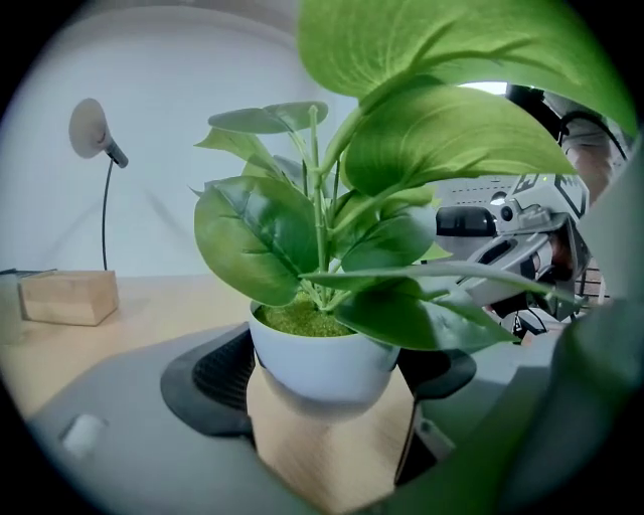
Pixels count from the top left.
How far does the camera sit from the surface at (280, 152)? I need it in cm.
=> about 76.1 centimeters
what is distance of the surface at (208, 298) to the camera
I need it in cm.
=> about 32.3 centimeters
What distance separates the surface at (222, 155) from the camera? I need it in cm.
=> about 58.1 centimeters
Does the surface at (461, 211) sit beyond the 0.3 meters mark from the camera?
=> yes
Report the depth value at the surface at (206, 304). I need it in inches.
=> about 11.4 inches
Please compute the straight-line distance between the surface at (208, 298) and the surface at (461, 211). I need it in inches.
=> about 47.6 inches
